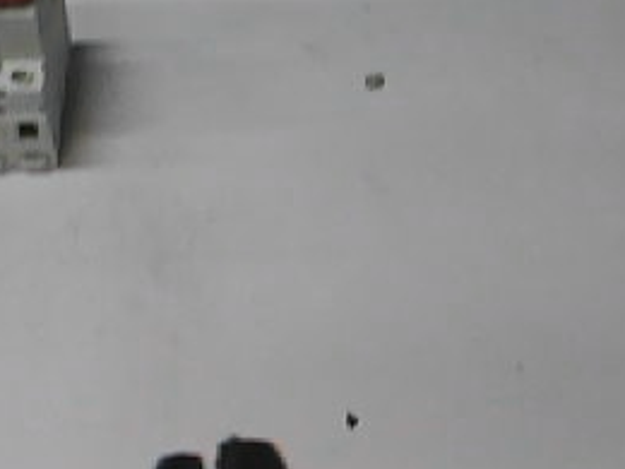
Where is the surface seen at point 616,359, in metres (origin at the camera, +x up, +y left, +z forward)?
(-0.042, -0.101, 0.407)

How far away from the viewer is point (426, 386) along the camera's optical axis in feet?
1.30

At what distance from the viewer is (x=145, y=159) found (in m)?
0.47

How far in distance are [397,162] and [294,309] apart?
85mm

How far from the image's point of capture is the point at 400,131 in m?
0.48

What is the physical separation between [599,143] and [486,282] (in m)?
0.09

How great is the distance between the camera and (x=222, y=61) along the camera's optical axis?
51.0 centimetres

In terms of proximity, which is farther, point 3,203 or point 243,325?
point 3,203

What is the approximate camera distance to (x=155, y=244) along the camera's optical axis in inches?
17.27

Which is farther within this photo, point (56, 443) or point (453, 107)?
point (453, 107)

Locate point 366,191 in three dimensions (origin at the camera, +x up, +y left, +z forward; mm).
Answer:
(17, -21, 459)

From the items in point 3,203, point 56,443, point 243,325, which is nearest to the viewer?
point 56,443

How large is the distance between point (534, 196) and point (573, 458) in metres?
0.12

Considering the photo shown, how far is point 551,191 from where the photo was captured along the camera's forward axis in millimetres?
461

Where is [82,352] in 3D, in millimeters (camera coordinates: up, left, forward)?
(-41, 79, 404)

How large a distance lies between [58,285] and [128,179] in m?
0.06

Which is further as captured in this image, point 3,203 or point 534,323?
point 3,203

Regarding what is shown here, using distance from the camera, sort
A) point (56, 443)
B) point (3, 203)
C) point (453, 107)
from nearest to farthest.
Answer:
point (56, 443)
point (3, 203)
point (453, 107)

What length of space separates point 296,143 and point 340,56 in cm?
5.7

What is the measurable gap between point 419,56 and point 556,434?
192mm

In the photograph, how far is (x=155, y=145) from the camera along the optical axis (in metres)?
0.47

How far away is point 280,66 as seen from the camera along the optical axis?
1.670 feet

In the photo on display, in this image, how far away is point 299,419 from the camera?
1.272 feet
